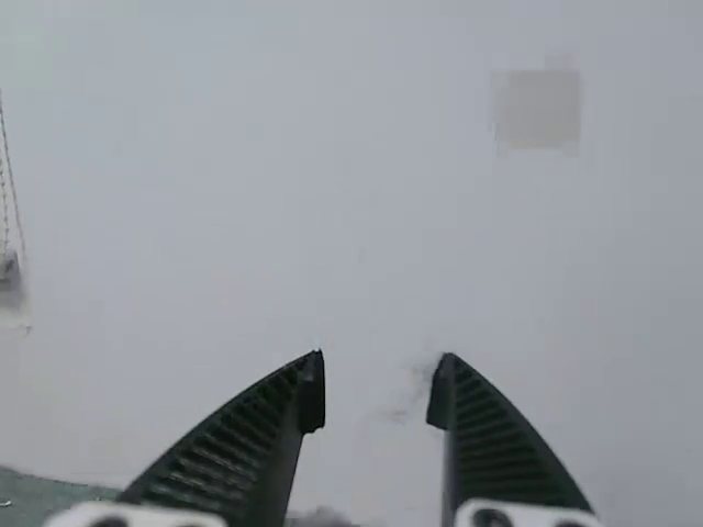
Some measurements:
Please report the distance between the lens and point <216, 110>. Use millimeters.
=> It's roughly 401 mm from the lens.
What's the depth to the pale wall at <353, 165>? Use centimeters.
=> Somewhere near 38.2 cm.
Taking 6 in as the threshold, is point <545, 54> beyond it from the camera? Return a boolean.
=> True
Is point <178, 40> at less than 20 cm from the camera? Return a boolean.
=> False
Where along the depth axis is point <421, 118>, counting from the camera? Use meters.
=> Point <421, 118> sits about 0.362 m away.
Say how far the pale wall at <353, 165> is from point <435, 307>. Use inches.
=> Just about 5.1 in.
